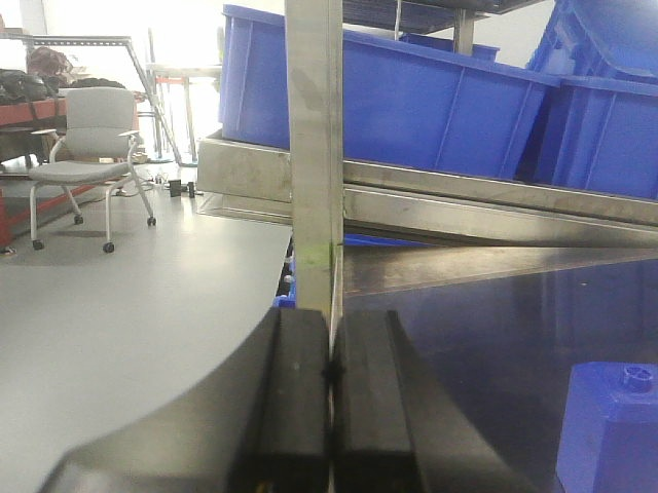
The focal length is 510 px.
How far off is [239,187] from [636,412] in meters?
0.512

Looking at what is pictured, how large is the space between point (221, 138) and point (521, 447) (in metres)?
0.526

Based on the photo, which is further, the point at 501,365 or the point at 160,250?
the point at 160,250

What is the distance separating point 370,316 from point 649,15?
102.6 centimetres

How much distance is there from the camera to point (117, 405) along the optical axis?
4.387 feet

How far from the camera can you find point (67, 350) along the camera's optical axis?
1.583 meters

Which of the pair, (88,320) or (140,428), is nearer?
(140,428)

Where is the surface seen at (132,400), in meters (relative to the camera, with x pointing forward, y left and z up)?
(1.360, 0.478, -0.466)

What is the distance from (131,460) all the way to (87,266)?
236.6cm

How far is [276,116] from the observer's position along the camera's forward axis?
0.676 metres

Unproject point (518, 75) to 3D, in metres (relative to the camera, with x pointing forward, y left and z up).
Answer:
(0.687, -0.276, 0.200)

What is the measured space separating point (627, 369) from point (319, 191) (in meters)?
0.405

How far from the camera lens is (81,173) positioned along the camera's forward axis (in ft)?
7.765

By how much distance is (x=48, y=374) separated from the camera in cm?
146.6

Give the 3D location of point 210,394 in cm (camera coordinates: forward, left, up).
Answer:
(8.2, 1.6, -2.7)

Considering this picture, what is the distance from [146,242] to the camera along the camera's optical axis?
2.500 m

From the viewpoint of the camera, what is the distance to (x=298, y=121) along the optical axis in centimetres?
59.0

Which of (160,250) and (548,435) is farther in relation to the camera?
(160,250)

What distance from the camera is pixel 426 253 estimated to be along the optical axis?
2.002 ft

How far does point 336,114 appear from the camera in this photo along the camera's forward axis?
592 millimetres

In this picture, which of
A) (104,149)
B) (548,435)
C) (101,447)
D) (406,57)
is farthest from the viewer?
(104,149)

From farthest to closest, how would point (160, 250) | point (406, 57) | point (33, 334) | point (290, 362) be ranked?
point (160, 250)
point (33, 334)
point (406, 57)
point (290, 362)

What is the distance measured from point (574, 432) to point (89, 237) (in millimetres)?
2643
